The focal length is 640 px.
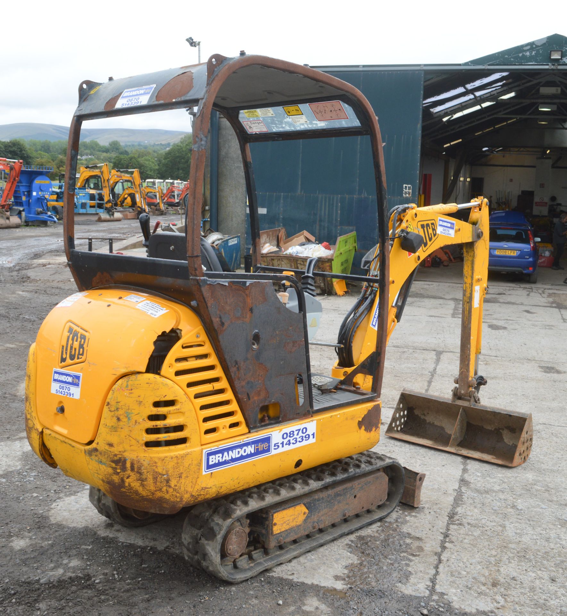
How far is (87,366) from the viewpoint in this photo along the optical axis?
3.10m

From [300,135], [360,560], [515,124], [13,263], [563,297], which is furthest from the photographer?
[515,124]

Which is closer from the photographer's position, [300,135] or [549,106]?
[300,135]

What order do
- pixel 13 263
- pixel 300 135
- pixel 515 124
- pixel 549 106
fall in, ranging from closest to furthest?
pixel 300 135 → pixel 13 263 → pixel 549 106 → pixel 515 124

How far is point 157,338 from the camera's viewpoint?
308 centimetres

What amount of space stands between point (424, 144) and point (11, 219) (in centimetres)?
1728

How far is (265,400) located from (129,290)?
0.94 meters

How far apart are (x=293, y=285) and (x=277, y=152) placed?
1252 centimetres

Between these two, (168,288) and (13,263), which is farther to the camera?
(13,263)

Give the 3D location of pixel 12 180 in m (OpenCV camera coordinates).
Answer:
(-10.98, -5.17, 25.95)

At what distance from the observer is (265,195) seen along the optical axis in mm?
15883

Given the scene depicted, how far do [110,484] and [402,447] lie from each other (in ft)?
10.5

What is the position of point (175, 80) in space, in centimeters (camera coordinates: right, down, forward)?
(-54, -113, 319)

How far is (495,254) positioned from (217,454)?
14.0 m

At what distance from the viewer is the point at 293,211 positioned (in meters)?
15.5

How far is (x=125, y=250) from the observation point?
18031 mm

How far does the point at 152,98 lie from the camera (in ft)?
10.7

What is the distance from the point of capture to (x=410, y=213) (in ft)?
14.8

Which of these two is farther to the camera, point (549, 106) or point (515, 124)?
point (515, 124)

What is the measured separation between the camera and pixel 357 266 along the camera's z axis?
14.6 metres

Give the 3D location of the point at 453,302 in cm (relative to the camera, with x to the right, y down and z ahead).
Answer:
(345, -11, 1302)

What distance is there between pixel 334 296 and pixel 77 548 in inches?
381

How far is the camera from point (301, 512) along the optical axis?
3666 millimetres
